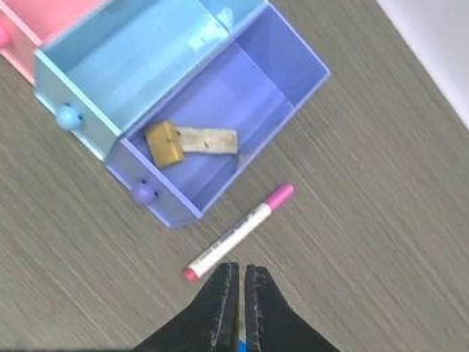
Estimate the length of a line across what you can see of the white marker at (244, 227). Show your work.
True span ≈ 12.3 cm
Opposite edges: (187, 278), (292, 186)
Span in pixels = √((292 − 187)² + (278 − 186)²) = 140 px
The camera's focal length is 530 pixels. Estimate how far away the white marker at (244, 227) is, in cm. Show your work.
Depth = focal length × true span / span in pixels = 530 × 12.3 / 140 = 46.6 cm
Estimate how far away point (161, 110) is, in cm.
43.6
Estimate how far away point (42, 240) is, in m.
0.391
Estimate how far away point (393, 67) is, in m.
0.545
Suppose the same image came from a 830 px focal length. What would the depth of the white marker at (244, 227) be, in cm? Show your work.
Depth = focal length × true span / span in pixels = 830 × 12.3 / 140 = 72.9 cm
